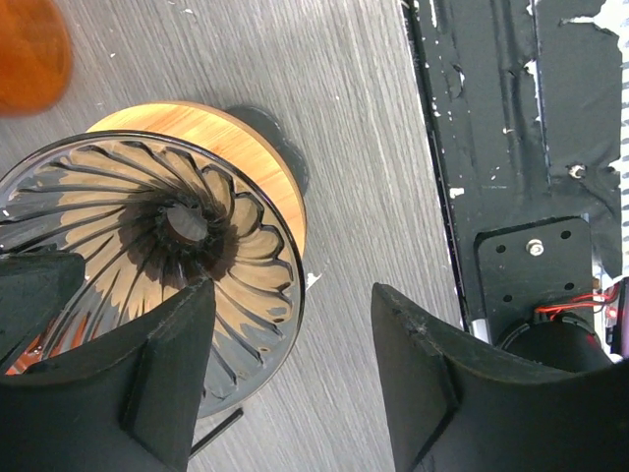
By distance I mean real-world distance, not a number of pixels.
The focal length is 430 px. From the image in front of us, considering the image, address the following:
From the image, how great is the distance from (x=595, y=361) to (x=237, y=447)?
0.308 metres

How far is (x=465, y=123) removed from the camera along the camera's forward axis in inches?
10.29

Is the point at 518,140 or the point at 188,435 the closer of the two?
the point at 188,435

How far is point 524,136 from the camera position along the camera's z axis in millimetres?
261

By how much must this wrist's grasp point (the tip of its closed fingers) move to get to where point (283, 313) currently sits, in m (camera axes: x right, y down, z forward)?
(-0.003, 0.009, 0.005)

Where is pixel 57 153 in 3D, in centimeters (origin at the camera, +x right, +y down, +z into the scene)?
(-7.9, -2.5, 12.7)

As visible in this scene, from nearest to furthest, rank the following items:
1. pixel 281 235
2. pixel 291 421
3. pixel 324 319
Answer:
pixel 281 235
pixel 324 319
pixel 291 421

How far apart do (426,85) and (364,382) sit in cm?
23.5

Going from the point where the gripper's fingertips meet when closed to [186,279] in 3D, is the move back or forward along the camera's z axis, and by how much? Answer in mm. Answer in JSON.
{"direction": "forward", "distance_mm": 56}

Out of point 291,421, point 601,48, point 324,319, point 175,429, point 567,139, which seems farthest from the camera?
point 291,421

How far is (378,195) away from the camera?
0.285 meters

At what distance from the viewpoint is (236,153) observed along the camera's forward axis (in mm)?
181

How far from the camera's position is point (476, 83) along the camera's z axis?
0.251 m

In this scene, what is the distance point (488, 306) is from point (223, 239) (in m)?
0.209

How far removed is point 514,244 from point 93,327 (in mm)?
254

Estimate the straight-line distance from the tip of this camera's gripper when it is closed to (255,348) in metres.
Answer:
0.032

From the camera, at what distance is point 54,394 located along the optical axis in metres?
0.050

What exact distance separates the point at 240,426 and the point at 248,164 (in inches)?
11.55

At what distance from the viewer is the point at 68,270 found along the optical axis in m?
0.150

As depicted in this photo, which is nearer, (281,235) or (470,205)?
(281,235)

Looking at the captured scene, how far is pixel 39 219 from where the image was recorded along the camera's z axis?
0.483 feet

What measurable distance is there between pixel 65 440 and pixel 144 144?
0.319 ft

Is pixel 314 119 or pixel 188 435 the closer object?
pixel 188 435

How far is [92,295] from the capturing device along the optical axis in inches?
6.99

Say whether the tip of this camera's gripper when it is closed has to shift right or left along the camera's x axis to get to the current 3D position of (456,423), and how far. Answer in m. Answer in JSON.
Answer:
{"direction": "right", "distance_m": 0.032}

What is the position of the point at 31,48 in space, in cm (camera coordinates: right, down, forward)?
(-15.6, -10.3, 22.7)

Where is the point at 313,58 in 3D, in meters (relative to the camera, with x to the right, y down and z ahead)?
(-0.001, -0.105, 0.251)
